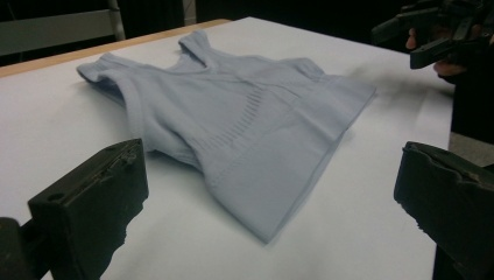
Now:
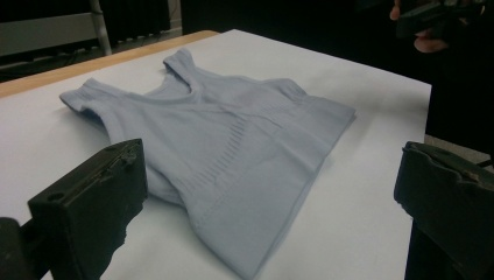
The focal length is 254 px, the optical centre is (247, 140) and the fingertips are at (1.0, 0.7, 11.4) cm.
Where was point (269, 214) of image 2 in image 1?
[288, 178]
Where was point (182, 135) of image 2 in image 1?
[198, 102]
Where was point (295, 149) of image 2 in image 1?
[314, 119]
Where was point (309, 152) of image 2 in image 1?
[329, 122]
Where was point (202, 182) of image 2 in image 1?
[218, 144]
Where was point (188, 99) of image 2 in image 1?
[203, 72]
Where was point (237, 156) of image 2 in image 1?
[254, 122]
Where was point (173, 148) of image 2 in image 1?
[188, 113]
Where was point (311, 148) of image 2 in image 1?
[331, 118]
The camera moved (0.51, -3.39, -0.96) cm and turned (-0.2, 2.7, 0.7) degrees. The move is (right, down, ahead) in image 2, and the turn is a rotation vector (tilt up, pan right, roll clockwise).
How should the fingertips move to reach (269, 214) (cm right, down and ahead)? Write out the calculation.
Match in image 1: (288, 178)
Lens distortion: small
Corrected for the turn = (288, 178) rotated by (0.2, -2.7, -0.7) degrees = (276, 176)
Parallax in y = 176 - 214 = -38 px
Pixels from centre = 176 - 140 = 36 px
Depth = (focal length * move down - pixels from centre * move ahead) / parallax = (254 * (-3.39) - 36 * (-0.96)) / (-38) = (-861.06 - (-34.56)) / (-38) = -826.5 / (-38) = 21.8 cm
Right of the camera = (x - centre x) * depth / focal length = (269 - 247) * 21.8 / 254 = 1.9 cm
Down from the camera = (y - centre y) * depth / focal length = (214 - 140) * 21.8 / 254 = 6.4 cm
Offset = (right, down, depth) - fingertips = (1.9, 6.4, 21.8) - (1.0, 0.7, 11.4) = (0.9, 5.7, 10.4) cm
If I closed now, would that point be between the fingertips? no
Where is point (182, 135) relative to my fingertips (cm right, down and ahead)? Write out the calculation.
Match in image 1: (198, 102)
Lens distortion: small
Corrected for the turn = (198, 102) rotated by (0.2, -2.7, -0.7) degrees = (185, 101)
Parallax in y = 101 - 135 = -34 px
Pixels from centre = 101 - 140 = -39 px
Depth = (focal length * move down - pixels from centre * move ahead) / parallax = (254 * (-3.39) - (-39) * (-0.96)) / (-34) = (-861.06 - 37.44) / (-34) = -898.5 / (-34) = 26.4 cm
Right of the camera = (x - centre x) * depth / focal length = (182 - 247) * 26.4 / 254 = -6.8 cm
Down from the camera = (y - centre y) * depth / focal length = (135 - 140) * 26.4 / 254 = -0.5 cm
Offset = (right, down, depth) - fingertips = (-6.8, -0.5, 26.4) - (1.0, 0.7, 11.4) = (-7.8, -1.2, 15.0) cm
If I closed now, would that point be between the fingertips? no
